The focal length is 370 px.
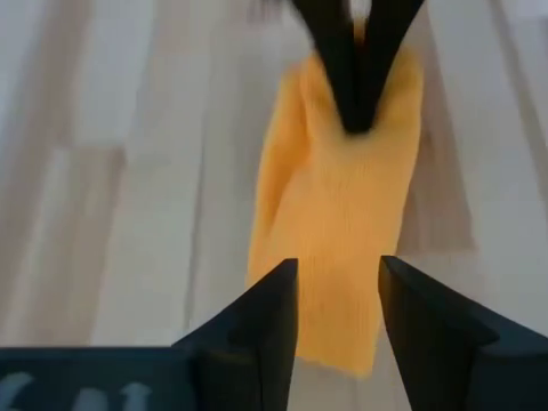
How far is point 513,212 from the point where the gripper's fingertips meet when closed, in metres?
0.094

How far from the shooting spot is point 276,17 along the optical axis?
212mm

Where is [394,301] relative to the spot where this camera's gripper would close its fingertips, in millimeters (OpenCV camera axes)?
(11, 3, -20)

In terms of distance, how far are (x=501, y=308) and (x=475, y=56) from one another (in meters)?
0.125

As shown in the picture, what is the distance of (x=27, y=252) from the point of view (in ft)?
0.592

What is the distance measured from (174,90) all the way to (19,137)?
0.086 metres

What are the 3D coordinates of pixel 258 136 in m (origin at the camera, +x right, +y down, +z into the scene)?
(-0.007, -0.034, 0.184)

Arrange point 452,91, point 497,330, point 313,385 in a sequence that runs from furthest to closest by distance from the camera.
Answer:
point 452,91 → point 313,385 → point 497,330

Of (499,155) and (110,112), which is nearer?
(499,155)

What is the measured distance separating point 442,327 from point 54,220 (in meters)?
0.182

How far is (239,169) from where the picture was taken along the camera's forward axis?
0.179 metres

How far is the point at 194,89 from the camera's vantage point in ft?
0.661

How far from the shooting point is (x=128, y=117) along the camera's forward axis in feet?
0.661

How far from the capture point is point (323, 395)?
0.449 ft

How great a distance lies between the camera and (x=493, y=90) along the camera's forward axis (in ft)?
0.561

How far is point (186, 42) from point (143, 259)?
126 mm

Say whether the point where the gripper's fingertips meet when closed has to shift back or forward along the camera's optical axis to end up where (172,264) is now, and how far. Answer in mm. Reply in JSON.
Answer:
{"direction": "forward", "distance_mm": 58}

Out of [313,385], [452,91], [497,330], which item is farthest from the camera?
[452,91]

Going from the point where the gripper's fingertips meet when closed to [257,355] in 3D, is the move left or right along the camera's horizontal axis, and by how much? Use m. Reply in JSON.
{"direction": "left", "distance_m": 0.021}

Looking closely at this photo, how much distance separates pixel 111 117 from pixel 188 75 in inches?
1.84

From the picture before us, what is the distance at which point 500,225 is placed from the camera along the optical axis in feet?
0.485

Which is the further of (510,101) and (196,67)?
(196,67)

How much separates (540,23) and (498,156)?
0.088 metres

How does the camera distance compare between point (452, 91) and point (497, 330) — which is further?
point (452, 91)

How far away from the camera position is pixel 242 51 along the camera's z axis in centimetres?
20.6

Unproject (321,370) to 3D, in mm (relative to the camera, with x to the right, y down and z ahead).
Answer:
(19, 64, 141)

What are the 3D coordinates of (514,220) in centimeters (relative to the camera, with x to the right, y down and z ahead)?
(10.1, 0.6, 14.7)
